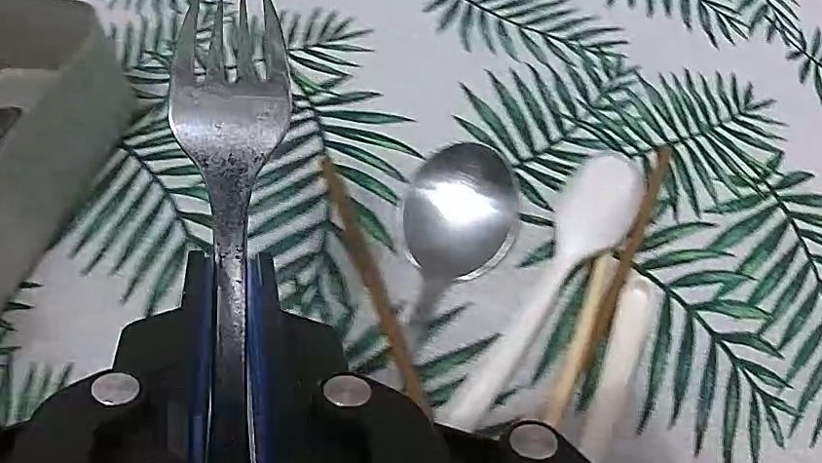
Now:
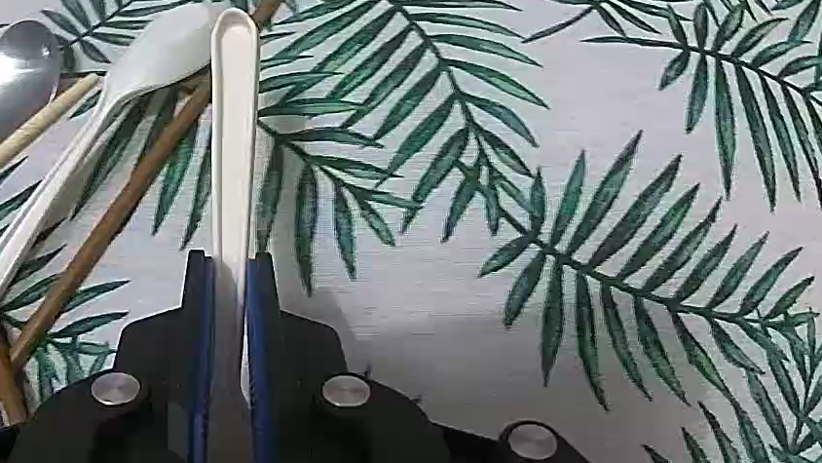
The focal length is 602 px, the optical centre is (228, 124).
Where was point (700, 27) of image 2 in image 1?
out of view
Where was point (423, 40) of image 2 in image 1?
[807, 258]
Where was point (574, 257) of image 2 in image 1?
out of view
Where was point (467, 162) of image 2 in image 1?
out of view
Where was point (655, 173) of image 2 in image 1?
out of view
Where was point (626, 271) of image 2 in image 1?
out of view
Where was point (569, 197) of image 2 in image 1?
out of view
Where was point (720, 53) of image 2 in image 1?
out of view
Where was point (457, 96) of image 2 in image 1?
out of view
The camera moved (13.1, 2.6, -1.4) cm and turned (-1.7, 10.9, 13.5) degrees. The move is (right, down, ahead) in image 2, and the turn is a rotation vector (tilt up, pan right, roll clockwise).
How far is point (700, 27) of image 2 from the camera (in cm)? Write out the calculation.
In image 1: out of view, so can't triangulate
Depth: about 17.1 cm
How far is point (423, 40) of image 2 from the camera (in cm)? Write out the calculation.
In image 1: (807, 258)
Lens distortion: too large to triangulate
Depth: about 20.0 cm
